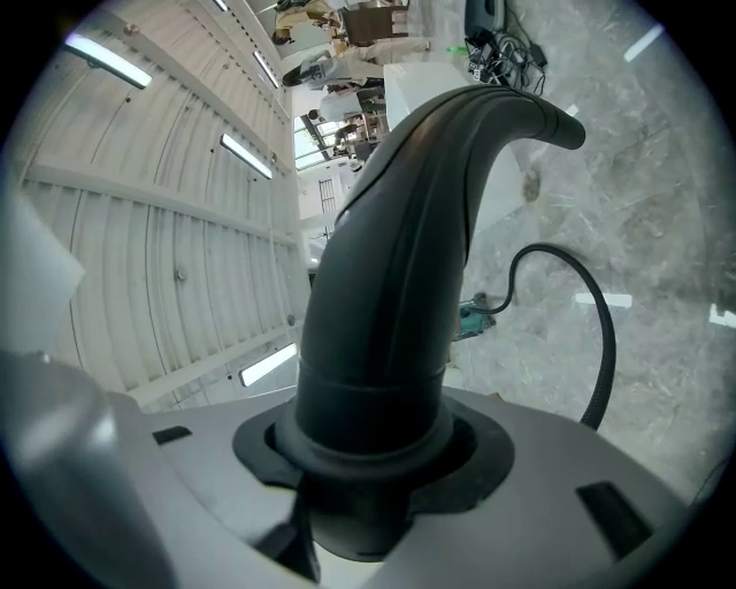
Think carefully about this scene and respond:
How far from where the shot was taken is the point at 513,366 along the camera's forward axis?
43.66 inches

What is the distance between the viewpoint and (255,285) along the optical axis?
2426mm

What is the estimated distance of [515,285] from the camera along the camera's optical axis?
1020 mm

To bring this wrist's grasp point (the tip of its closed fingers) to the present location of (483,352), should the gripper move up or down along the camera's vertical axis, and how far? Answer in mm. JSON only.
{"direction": "down", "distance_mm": 539}

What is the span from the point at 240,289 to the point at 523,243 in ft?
10.01

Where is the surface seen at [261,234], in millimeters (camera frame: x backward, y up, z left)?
(-2539, 1051, 1818)

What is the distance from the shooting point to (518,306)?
102.4 cm

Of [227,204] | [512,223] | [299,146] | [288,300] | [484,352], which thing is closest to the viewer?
[512,223]

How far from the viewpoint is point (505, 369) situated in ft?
4.00

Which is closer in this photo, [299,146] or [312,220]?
[312,220]

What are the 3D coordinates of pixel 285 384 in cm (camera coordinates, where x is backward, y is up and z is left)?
(-266.5, -151.9, 147.3)

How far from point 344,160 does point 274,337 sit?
20.756ft

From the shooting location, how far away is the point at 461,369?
2.37m

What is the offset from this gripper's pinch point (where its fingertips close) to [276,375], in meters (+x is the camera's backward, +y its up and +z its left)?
(-2.384, -1.219, 1.520)

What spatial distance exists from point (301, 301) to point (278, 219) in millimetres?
1830

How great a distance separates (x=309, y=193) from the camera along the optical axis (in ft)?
19.15

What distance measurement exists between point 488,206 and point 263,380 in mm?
3169

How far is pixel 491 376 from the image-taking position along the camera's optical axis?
1.46 m

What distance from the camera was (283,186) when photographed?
343.0cm

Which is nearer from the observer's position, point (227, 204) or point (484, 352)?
point (484, 352)

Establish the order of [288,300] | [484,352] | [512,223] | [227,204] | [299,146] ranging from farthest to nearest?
[299,146], [288,300], [227,204], [484,352], [512,223]

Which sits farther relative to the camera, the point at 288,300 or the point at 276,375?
the point at 288,300

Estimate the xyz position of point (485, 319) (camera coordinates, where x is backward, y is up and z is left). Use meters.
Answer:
(-1.408, -0.200, -1.040)

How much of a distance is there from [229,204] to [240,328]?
1.79 m

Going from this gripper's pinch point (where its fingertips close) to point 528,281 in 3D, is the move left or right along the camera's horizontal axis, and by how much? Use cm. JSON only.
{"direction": "right", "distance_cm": 100.6}

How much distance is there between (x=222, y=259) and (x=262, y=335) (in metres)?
1.19

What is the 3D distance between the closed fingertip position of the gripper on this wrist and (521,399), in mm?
1626
